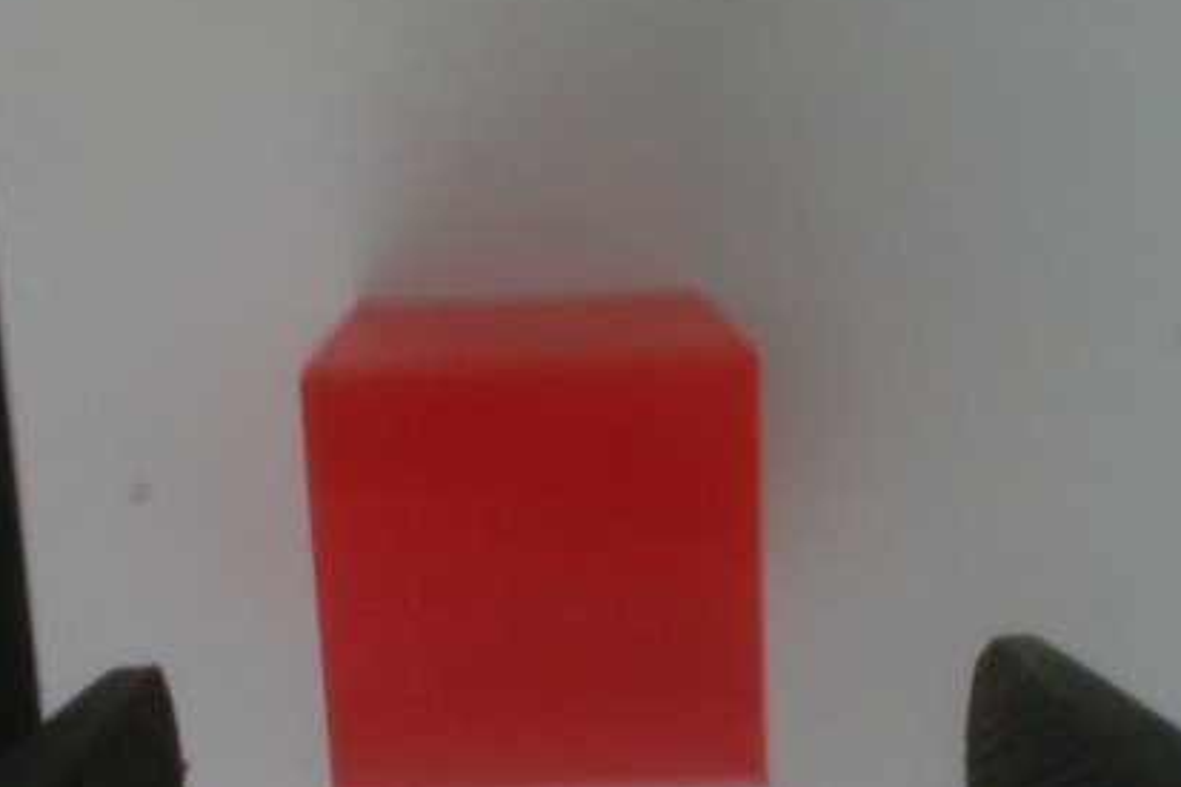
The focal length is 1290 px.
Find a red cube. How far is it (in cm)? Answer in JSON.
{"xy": [536, 548], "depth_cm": 14.0}
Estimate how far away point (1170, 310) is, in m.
0.189
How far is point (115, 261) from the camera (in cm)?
18.7
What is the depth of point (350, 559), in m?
0.141
